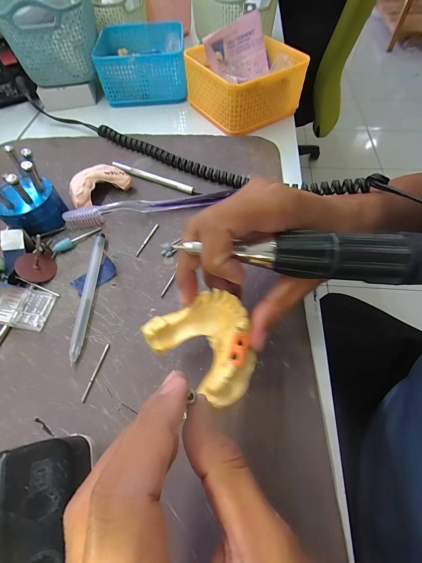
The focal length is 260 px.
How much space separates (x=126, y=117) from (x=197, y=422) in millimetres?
486

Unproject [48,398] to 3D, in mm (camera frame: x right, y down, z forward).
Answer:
(-121, 87, 196)

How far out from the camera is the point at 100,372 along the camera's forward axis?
204 mm

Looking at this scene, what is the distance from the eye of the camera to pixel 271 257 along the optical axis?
15.1 centimetres

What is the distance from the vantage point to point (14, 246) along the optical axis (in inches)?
9.81

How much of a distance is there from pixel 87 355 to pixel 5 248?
13.6 cm

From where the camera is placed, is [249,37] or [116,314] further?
[249,37]

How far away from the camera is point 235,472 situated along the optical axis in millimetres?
99

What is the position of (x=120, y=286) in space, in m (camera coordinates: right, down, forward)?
(-0.084, 0.005, 0.244)

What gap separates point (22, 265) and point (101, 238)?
0.072 metres

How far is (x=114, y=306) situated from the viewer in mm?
233

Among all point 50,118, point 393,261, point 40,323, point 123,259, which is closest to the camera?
point 393,261

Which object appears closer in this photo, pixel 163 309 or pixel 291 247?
pixel 291 247

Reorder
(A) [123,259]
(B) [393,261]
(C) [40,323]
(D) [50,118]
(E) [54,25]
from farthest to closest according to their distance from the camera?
(D) [50,118] → (E) [54,25] → (A) [123,259] → (C) [40,323] → (B) [393,261]

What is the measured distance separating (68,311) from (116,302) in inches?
1.67

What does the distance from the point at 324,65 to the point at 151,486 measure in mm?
1270

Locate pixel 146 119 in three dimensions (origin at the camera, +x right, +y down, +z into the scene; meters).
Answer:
(-0.109, -0.272, 0.443)

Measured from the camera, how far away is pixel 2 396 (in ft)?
0.645

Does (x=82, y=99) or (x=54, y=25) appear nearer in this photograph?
(x=54, y=25)

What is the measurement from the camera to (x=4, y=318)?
0.722ft

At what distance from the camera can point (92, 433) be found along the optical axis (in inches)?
7.18

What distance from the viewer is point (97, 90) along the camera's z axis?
1.336ft

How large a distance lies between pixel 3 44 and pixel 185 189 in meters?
0.354
